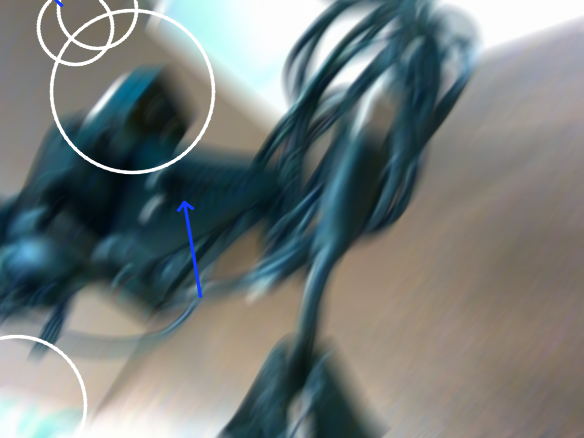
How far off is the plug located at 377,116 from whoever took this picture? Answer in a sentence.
The camera is separated from the plug located at 377,116 by 10.1 cm.
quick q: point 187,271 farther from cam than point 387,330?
no
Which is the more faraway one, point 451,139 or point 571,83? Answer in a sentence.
Of point 451,139 and point 571,83, the camera is farther from point 451,139.
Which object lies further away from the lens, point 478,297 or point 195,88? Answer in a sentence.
When point 478,297 and point 195,88 are compared by camera distance, the farther is point 195,88.
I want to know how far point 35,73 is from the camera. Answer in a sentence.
The depth of point 35,73 is 79.3 cm.
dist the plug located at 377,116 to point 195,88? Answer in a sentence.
Measured in 3D, the distance from the plug located at 377,116 to point 195,88 is 92.8 cm.
